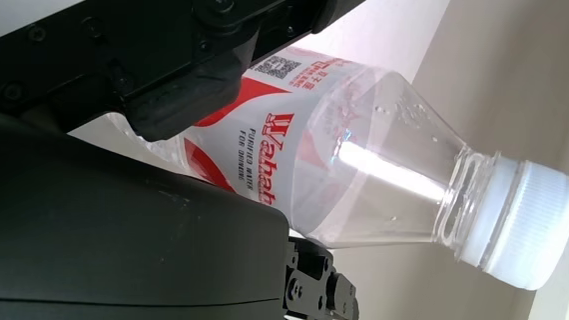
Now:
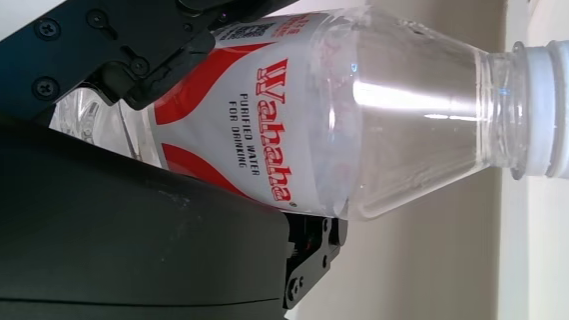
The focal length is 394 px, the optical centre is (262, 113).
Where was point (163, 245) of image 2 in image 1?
on the gripper
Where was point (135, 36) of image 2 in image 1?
moved
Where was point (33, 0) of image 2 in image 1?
hidden
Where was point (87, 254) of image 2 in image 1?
on the gripper
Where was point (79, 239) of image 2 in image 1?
on the gripper
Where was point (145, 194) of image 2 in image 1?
on the gripper
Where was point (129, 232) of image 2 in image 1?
on the gripper
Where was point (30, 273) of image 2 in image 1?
on the gripper
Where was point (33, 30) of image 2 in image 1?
on the gripper
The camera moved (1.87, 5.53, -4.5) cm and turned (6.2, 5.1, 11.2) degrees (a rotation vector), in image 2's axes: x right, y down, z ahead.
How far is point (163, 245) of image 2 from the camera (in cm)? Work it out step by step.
In image 1: it moves with the camera, so can't triangulate
Estimated depth ≈ 6.5 cm
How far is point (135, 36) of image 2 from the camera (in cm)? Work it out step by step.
In image 1: it moved, so can't triangulate
Estimated depth ≈ 7.7 cm
